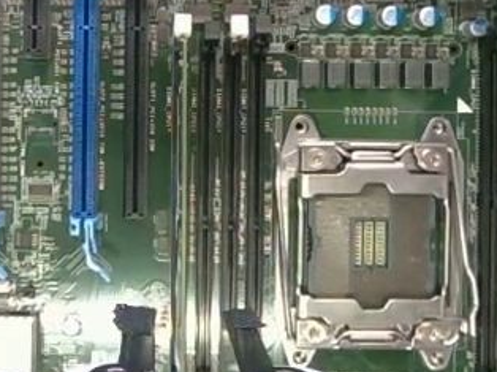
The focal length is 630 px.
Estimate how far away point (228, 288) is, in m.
0.253
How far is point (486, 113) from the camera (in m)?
0.251
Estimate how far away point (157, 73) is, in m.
0.256
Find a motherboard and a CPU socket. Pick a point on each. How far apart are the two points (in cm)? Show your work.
Motherboard: pixel (195, 103), depth ~ 25.5 cm
CPU socket: pixel (371, 238), depth ~ 25.1 cm
Offset across the image ~ 8.9 cm
Depth offset = 25.5 - 25.1 = 0.4 cm
Straight-line distance = sqrt(offset across the image**2 + depth offset**2) = sqrt(8.9**2 + 0.4**2) = 8.9 cm
